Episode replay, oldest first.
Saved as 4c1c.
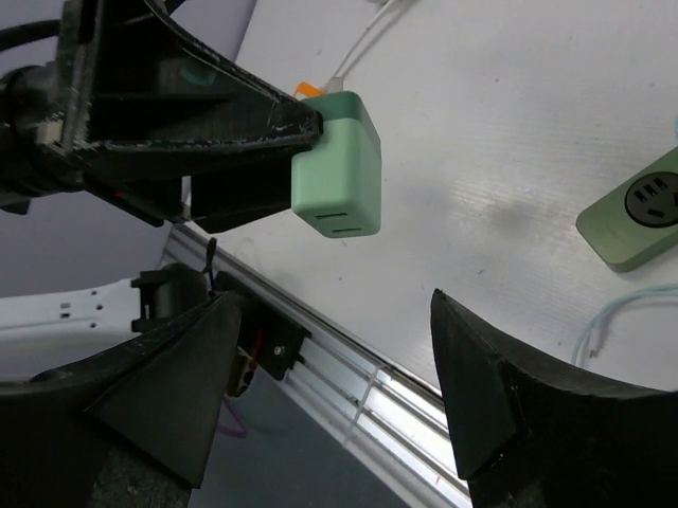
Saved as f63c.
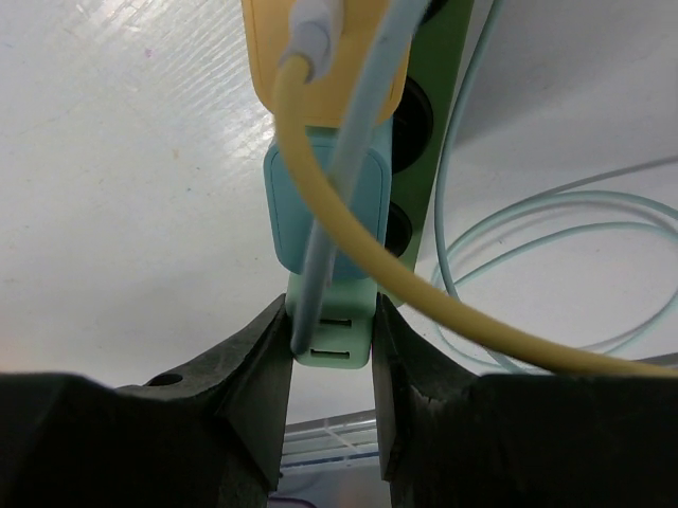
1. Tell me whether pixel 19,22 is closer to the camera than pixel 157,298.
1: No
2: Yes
2
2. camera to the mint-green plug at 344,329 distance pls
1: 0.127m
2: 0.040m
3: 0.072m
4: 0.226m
1
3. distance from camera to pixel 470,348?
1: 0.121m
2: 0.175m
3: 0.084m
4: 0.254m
4
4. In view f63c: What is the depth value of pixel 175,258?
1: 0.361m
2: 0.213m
2
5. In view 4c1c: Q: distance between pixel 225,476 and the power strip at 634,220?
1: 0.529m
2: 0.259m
1
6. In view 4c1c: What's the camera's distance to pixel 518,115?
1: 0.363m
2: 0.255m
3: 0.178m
1
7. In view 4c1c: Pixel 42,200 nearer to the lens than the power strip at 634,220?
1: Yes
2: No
2
